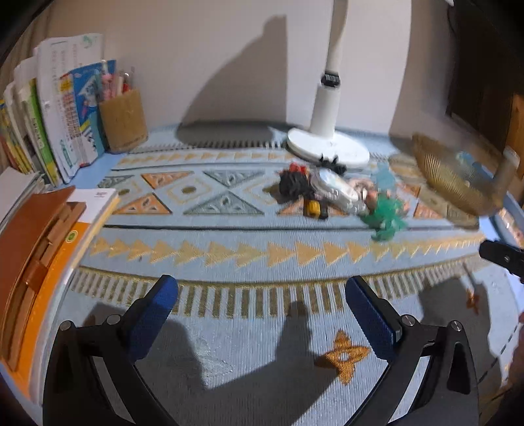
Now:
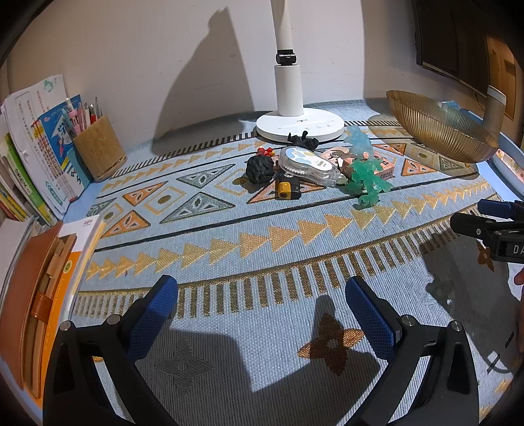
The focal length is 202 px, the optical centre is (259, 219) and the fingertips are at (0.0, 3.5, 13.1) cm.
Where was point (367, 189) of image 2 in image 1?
[385, 225]
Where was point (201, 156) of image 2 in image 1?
[229, 155]
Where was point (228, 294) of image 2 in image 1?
[253, 299]
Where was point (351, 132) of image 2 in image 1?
[380, 167]
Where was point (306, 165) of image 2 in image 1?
[336, 190]
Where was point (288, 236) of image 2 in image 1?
[313, 254]
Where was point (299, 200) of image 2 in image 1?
[325, 222]
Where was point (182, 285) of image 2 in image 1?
[205, 283]
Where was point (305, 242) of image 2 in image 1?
[327, 262]
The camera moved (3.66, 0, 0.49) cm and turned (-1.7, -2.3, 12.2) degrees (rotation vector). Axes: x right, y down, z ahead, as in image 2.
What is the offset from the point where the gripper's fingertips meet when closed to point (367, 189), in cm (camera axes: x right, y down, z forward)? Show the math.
Match in image 1: (385, 225)
Lens distortion: too large to triangulate
Estimated depth ≈ 17.4 cm
Right of the camera ≈ 10.4 cm
Down from the camera ≈ -2.8 cm
From the fingertips = (right, down, depth) - fingertips = (10.4, -2.8, 17.4) - (0.0, 3.5, 13.1) = (10.4, -6.3, 4.3) cm
Would closing now pinch that exact spot? no
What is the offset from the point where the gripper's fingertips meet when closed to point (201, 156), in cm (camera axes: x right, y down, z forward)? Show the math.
Match in image 1: (229, 155)
Lens distortion: too large to triangulate
Estimated depth ≈ 30.0 cm
Right of the camera ≈ -9.3 cm
Down from the camera ≈ -9.9 cm
From the fingertips = (right, down, depth) - fingertips = (-9.3, -9.9, 30.0) - (0.0, 3.5, 13.1) = (-9.3, -13.4, 16.9) cm
Would closing now pinch that exact spot? no
